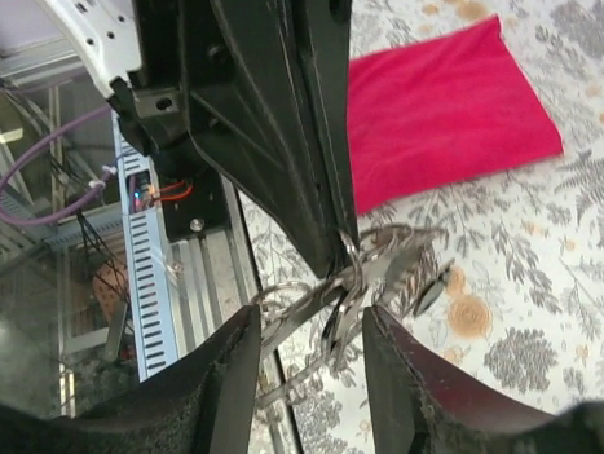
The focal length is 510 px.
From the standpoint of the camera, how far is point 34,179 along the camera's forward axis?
0.629 m

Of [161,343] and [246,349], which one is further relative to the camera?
[161,343]

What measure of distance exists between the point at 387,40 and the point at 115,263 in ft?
1.427

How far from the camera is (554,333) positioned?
0.447m

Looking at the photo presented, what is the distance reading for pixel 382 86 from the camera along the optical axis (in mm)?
605

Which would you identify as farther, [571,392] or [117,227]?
[117,227]

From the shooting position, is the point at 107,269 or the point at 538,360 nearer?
the point at 538,360

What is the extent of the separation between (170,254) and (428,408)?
1.627 ft

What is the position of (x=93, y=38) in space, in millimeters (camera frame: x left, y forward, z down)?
(177, 440, -160)

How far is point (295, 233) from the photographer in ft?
0.558

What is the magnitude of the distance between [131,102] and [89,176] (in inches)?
7.98

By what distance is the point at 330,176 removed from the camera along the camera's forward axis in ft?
0.521

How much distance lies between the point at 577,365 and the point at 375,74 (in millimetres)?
388

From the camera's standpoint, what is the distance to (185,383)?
0.086 metres

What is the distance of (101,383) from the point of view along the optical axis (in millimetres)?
481

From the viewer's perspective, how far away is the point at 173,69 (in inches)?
7.42

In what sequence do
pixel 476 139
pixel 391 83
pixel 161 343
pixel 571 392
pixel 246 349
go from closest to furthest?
1. pixel 246 349
2. pixel 571 392
3. pixel 161 343
4. pixel 476 139
5. pixel 391 83

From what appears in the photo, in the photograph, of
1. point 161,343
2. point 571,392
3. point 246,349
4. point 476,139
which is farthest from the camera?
point 476,139

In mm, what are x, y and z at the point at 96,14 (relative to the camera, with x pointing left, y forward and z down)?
(174, 439, -180)

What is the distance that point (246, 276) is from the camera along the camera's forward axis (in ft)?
1.701

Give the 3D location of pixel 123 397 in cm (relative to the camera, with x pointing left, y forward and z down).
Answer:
(2.9, 8.1, 2.7)

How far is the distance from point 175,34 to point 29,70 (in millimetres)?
667

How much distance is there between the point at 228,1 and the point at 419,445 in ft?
0.395
